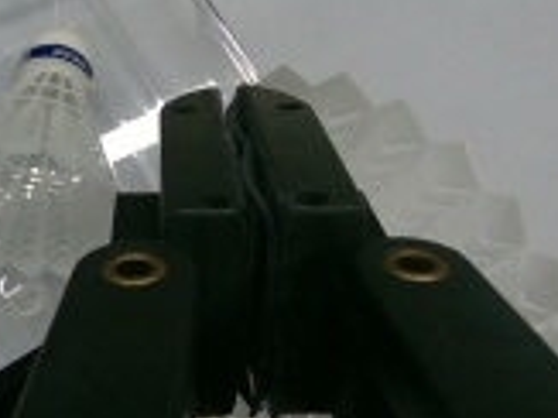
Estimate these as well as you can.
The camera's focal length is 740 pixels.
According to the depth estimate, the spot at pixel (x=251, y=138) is 11.0 cm from the camera.
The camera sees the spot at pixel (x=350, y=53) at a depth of 29.6 cm.
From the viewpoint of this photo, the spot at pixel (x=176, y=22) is 28.5 cm away.
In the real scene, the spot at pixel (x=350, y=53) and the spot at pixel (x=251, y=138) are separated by 19.6 cm, point to point.
